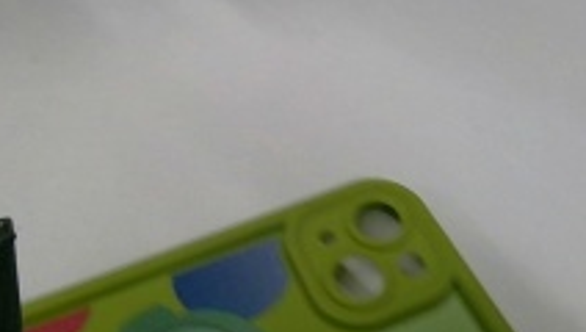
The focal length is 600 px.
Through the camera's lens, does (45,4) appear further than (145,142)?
Yes

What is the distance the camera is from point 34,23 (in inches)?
9.13

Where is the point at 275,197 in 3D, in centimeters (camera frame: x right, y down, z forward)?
(-0.6, 1.0, 18.3)

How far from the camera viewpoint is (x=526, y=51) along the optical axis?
224 millimetres

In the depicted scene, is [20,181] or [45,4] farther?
[45,4]

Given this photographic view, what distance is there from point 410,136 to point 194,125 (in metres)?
0.071

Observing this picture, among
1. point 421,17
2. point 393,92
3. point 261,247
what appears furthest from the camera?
point 421,17

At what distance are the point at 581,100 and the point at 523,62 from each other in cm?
2.4

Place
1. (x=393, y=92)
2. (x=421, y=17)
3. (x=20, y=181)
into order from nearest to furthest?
(x=20, y=181) < (x=393, y=92) < (x=421, y=17)

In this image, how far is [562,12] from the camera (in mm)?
237

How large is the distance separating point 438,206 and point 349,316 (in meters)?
0.052

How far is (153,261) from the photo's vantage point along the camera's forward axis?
15.5cm

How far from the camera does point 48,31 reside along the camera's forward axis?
0.229 m

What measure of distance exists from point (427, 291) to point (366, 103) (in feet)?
0.251

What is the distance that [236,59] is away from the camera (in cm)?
22.0

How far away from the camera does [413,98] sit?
0.686 feet

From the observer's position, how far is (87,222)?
17.6 cm

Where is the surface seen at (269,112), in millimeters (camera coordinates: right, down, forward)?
(-8, -18, 204)

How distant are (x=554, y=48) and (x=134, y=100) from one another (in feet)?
0.496

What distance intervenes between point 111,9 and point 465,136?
0.143m

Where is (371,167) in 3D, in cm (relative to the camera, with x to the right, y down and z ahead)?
(2.4, 0.1, 19.0)

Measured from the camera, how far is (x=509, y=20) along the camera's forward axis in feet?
0.768

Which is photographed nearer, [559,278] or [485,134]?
[559,278]
